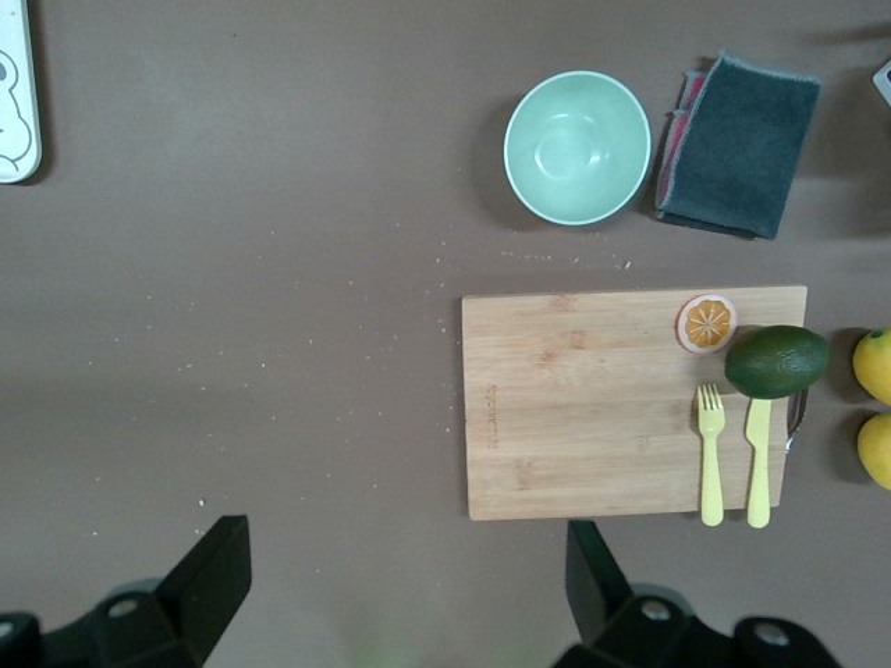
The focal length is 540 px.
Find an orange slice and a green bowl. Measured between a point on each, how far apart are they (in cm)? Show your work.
Orange slice: at (706, 319), depth ≈ 50.9 cm
Green bowl: at (577, 139), depth ≈ 47.5 cm
Difference in the image plane ≈ 20.5 cm
Depth difference = 50.9 − 47.5 = 3.4 cm
Total distance = √(difference in the image plane² + depth difference²) = √(20.5² + 3.4²) = 20.8 cm
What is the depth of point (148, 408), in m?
0.550
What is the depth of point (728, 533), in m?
0.588
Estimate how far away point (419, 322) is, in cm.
52.8
